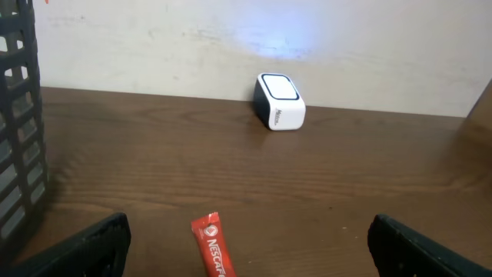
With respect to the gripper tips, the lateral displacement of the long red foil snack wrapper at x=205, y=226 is 4.8 cm left.
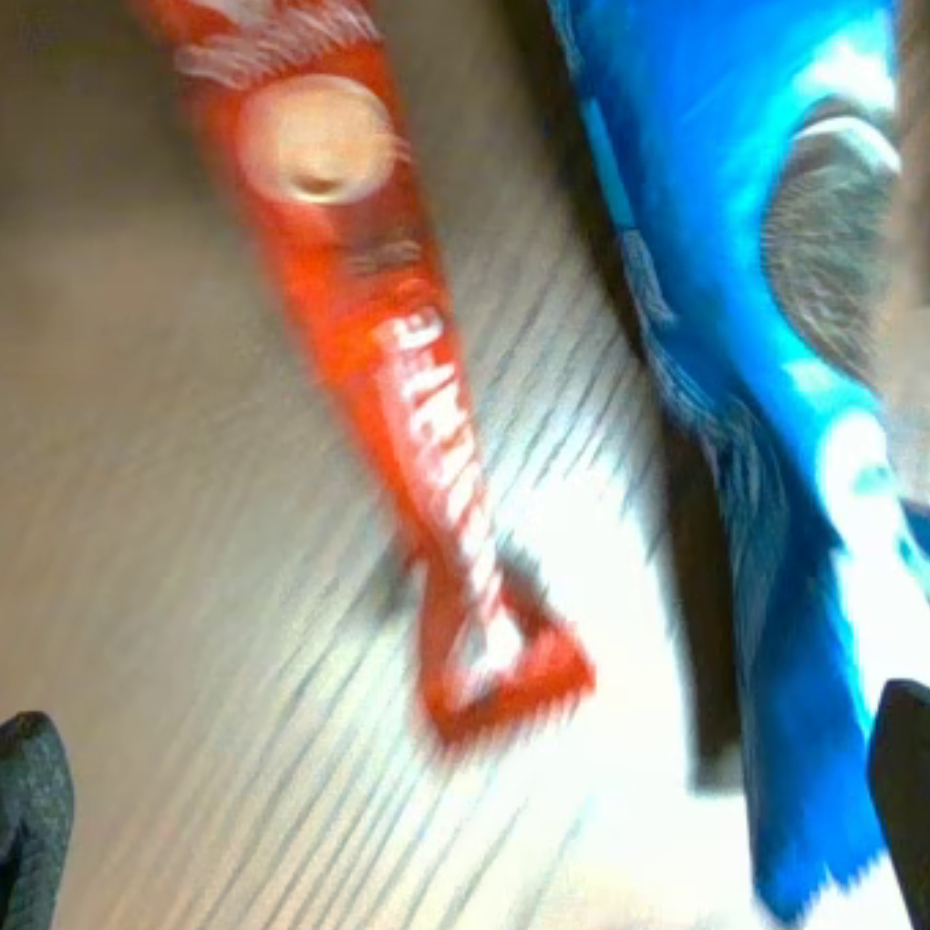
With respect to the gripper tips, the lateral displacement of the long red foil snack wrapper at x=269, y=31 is 2.6 cm left.
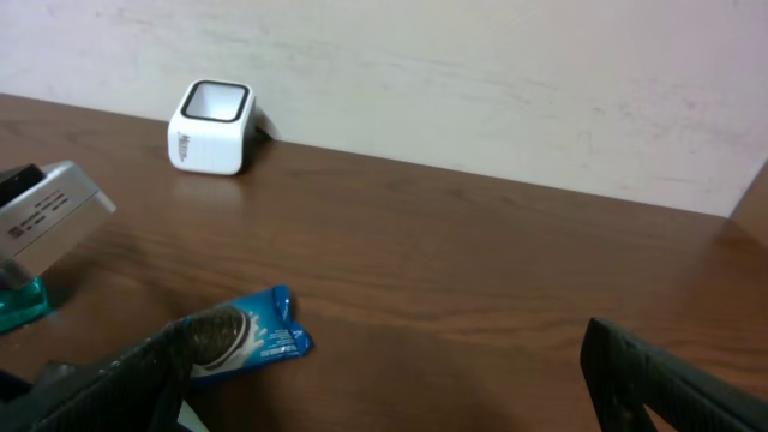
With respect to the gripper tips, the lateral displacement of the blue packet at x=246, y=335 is 8.9 cm left.
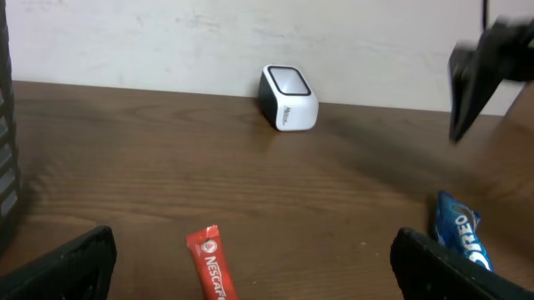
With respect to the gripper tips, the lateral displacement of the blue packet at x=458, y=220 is 23.5 cm right.
